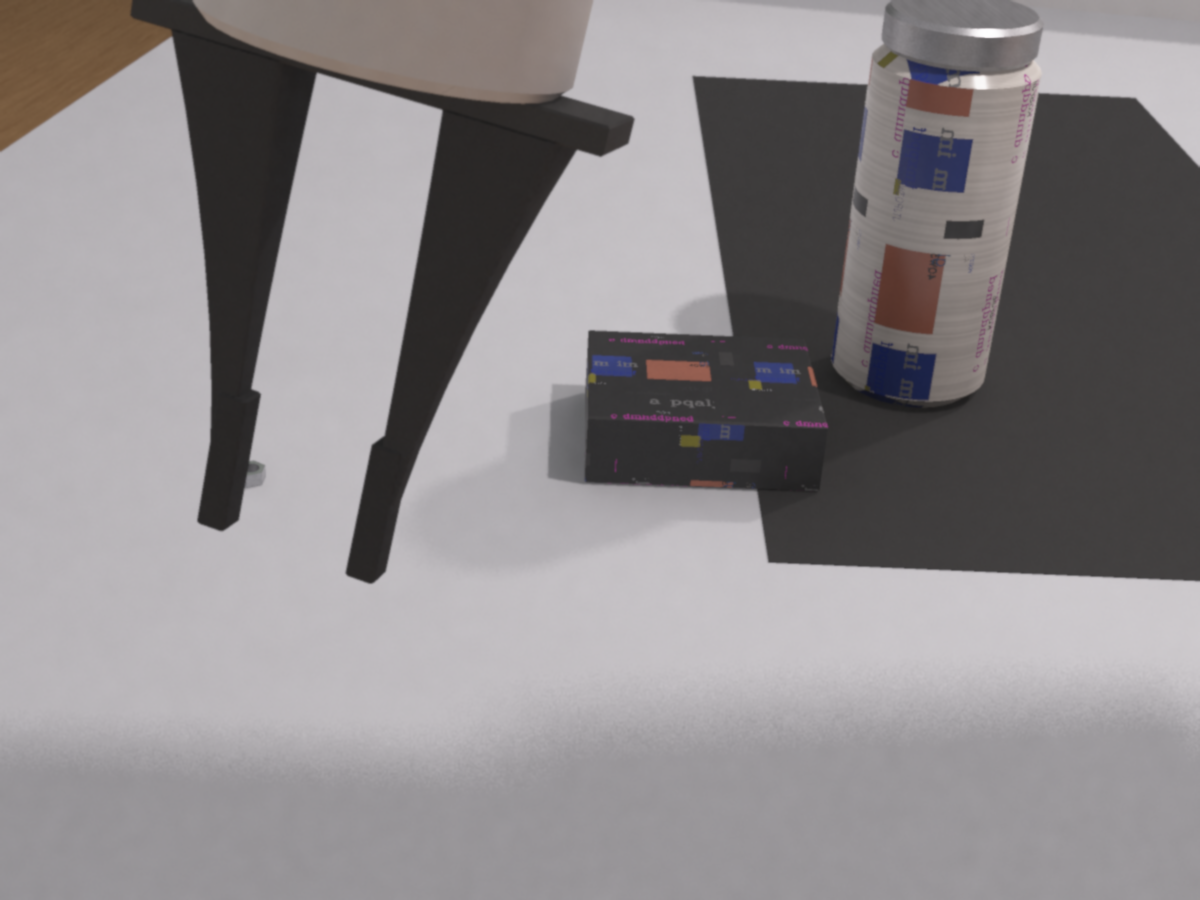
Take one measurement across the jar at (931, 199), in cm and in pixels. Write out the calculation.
True size ≈ 6.1 cm
Edge pixels: (854, 189), (1015, 211)
Size in pixels = sqrt((1015 - 854)^2 + (211 - 189)^2) = 162 px
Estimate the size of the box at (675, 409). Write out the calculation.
True size ≈ 8.5 cm
Edge pixels: (585, 406), (823, 415)
Size in pixels = sqrt((823 - 585)^2 + (415 - 406)^2) = 238 px
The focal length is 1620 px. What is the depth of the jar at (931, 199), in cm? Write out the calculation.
Depth = focal length * true size / size in pixels = 1620 * 6.1 / 162 = 61.0 cm
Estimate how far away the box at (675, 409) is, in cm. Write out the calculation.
Depth = focal length * true size / size in pixels = 1620 * 8.5 / 238 = 57.9 cm
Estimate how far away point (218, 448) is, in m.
0.348
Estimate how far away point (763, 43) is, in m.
1.101
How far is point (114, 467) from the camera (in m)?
0.578
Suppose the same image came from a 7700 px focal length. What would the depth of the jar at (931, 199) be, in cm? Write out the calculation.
Depth = focal length * true size / size in pixels = 7700 * 6.1 / 162 = 289.9 cm
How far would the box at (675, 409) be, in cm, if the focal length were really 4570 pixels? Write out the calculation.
Depth = focal length * true size / size in pixels = 4570 * 8.5 / 238 = 163.2 cm
